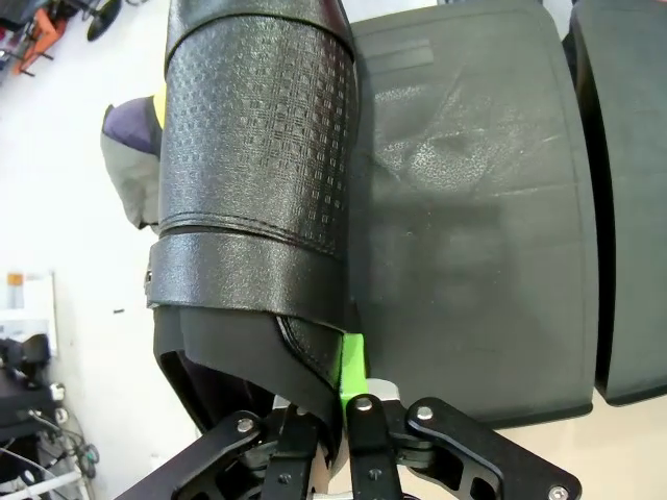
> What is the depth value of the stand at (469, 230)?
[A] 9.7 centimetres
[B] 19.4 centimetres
B
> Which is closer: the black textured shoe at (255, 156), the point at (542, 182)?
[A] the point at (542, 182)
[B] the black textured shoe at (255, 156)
B
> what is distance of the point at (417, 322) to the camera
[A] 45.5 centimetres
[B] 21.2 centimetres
B
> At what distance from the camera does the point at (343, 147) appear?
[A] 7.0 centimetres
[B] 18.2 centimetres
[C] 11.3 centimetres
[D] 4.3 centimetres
C
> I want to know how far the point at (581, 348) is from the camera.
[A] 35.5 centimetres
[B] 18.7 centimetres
B
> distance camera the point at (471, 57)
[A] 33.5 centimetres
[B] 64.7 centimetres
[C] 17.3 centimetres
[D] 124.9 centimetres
C
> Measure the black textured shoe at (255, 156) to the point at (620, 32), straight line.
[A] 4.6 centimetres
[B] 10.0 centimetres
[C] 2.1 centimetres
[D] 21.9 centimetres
D
